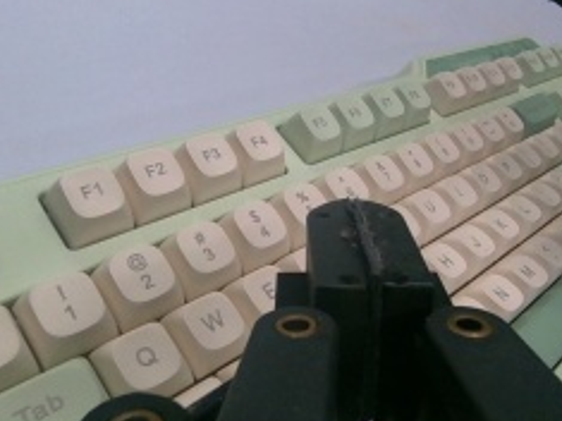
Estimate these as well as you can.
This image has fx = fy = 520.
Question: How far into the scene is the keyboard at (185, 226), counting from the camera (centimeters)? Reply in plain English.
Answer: It's about 14.7 centimetres away.

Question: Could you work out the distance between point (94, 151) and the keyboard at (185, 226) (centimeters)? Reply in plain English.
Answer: The distance is about 7.3 centimetres.

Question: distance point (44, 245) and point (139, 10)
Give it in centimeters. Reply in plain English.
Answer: I get 18.3 centimetres.

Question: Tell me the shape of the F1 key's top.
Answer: It is roughly square with rounded corners.

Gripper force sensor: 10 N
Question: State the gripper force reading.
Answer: 10 N

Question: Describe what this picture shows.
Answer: A black robot gripper is held over a pale green keyboard with cream and green keys, resting on a plain light surface.

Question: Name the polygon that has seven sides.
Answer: A heptagon

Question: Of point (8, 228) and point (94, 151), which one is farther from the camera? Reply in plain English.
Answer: Point (94, 151) lies farther out.

